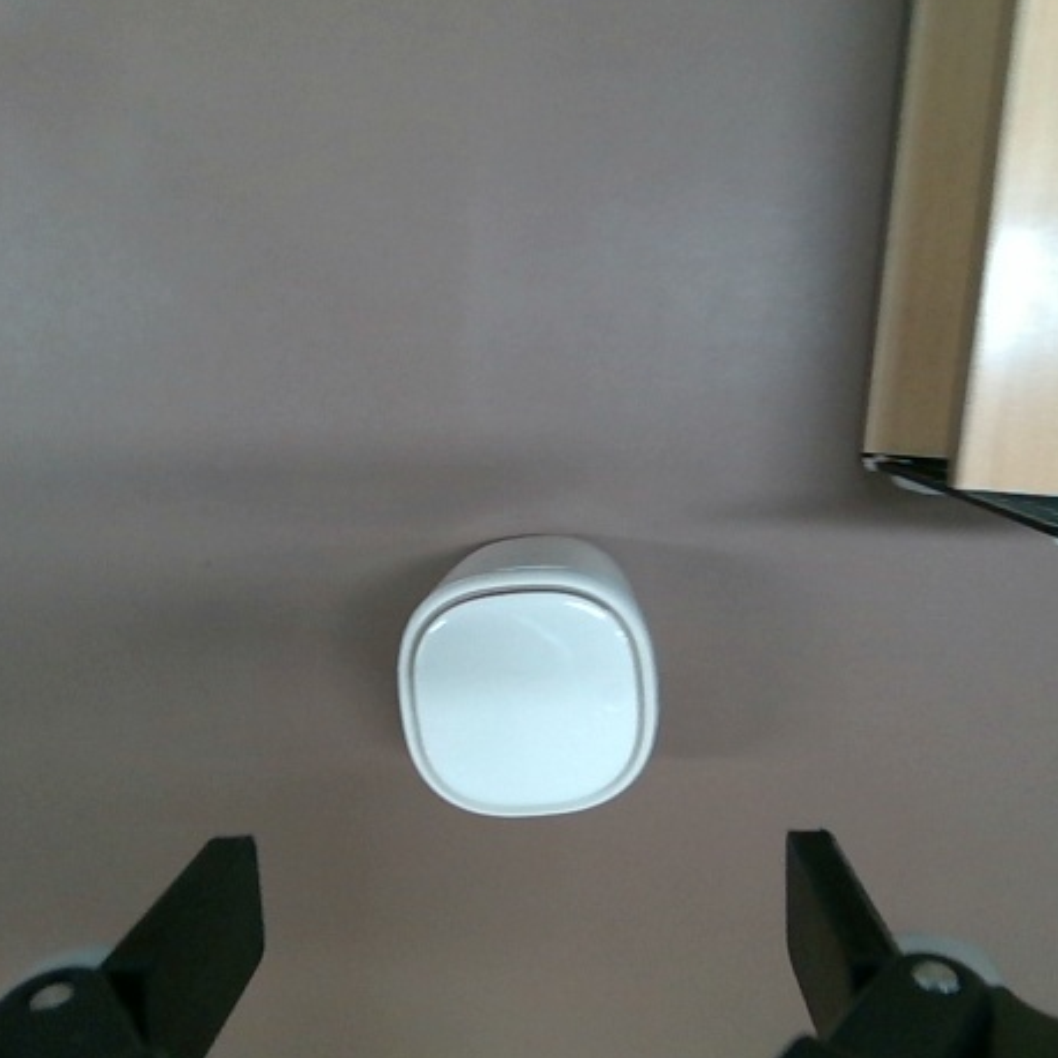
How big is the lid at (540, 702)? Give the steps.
Actual span ≈ 12.3 cm
Edge pixels: (405, 702), (643, 702)
Apparent span = 643 - 405 = 238 px
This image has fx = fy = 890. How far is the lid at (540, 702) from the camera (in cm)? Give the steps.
Distance = focal length * actual span / apparent span = 890 * 12.3 / 238 = 46.0 cm
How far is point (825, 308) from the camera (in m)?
0.558
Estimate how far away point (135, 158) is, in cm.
54.5
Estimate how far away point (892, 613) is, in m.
0.593
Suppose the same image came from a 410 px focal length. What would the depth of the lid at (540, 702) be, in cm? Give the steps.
Distance = focal length * actual span / apparent span = 410 * 12.3 / 238 = 21.2 cm
